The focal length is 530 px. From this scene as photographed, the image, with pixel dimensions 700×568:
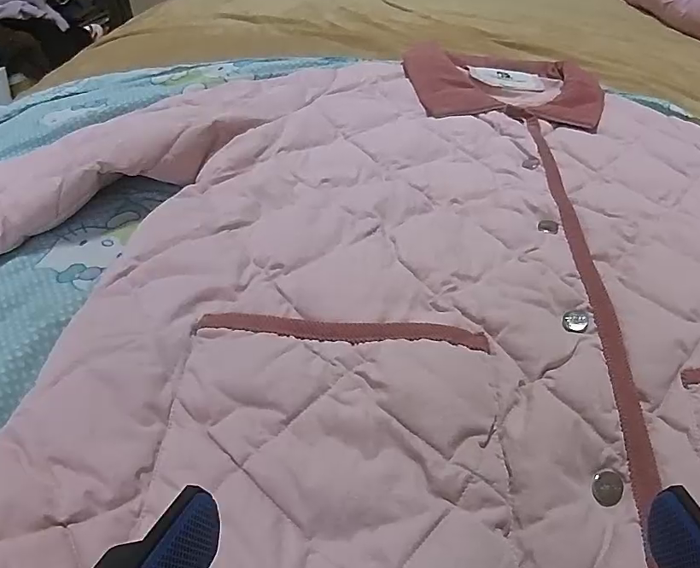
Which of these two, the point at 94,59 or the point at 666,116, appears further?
the point at 94,59

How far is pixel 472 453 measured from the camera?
19.8cm

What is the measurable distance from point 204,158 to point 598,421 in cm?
34.5

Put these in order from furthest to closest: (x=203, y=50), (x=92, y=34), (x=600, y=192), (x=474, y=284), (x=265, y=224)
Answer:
(x=92, y=34) > (x=203, y=50) > (x=600, y=192) > (x=265, y=224) > (x=474, y=284)

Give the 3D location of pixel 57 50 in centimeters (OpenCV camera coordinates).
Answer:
(-99.7, -79.7, 144.3)

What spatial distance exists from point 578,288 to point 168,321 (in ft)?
0.734

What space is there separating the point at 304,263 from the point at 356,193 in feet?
0.305

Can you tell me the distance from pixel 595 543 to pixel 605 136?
1.382 ft

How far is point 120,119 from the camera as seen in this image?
450mm

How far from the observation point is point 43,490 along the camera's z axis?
0.176 m

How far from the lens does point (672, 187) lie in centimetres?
39.2

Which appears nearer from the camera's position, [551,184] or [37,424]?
[37,424]

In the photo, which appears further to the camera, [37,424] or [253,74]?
[253,74]

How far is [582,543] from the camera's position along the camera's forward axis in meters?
0.169

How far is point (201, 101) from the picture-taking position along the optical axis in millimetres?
485

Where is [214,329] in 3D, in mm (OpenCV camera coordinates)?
(-67, 21, 253)

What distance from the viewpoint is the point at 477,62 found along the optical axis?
23.74 inches

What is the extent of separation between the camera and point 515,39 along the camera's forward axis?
0.790 meters

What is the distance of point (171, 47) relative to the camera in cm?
79.1

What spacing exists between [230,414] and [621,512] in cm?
17.0

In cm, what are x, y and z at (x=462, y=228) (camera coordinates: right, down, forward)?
(7.0, -3.6, 32.8)

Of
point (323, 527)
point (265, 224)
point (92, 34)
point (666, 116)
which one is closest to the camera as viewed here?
point (323, 527)

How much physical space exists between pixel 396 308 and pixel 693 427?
15.7 cm
